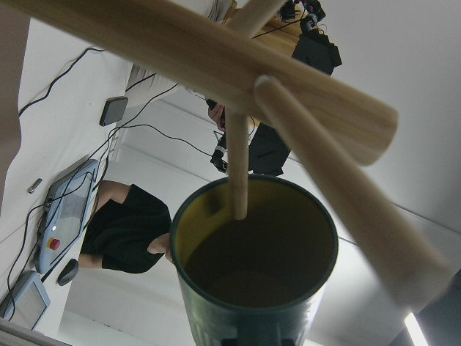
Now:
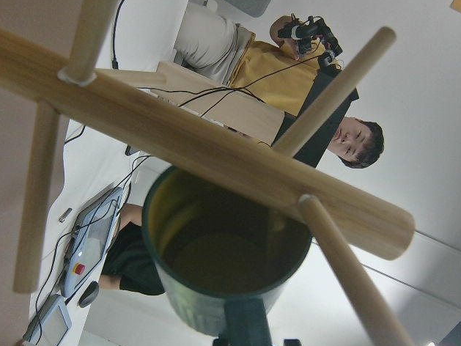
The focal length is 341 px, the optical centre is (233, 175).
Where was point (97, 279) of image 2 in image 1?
[76, 257]
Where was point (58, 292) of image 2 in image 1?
[33, 269]
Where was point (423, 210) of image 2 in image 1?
[405, 185]
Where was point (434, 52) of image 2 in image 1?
[418, 25]
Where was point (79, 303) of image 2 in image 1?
[58, 281]
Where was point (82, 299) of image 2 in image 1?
[61, 277]
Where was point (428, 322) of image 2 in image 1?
hidden
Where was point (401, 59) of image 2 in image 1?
[385, 32]
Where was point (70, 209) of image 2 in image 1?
[40, 179]
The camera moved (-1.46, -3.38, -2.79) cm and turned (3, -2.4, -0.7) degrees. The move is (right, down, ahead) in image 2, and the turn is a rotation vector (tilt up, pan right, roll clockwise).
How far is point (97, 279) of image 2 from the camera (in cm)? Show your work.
Same point in image 1: (76, 257)
Lens distortion: small
With the camera's turn undone = (76, 257) rotated by (-3, 2.4, 0.7) degrees = (90, 273)
Disparity in x = 90 - 97 = -7 px, too small to triangulate
Depth ≈ 137.6 cm
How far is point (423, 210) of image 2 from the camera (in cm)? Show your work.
Same point in image 1: (405, 185)
Lens distortion: small
With the camera's turn undone = (405, 185) rotated by (-3, 2.4, 0.7) degrees = (424, 206)
Disparity in y = 206 - 210 = -4 px, too small to triangulate
Depth ≈ 244.7 cm
